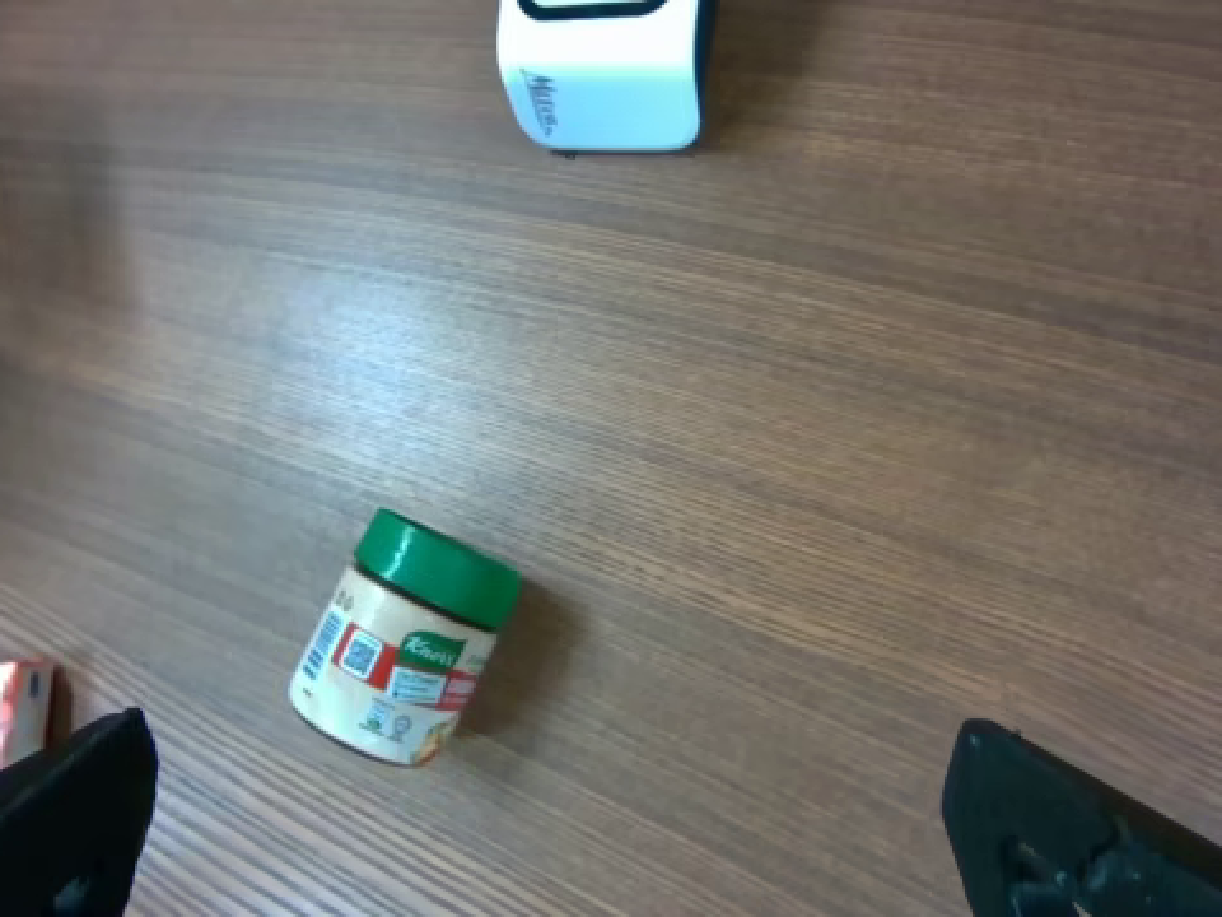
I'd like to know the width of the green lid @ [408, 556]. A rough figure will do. About 2 cm
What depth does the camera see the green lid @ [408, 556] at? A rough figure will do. About 30 cm
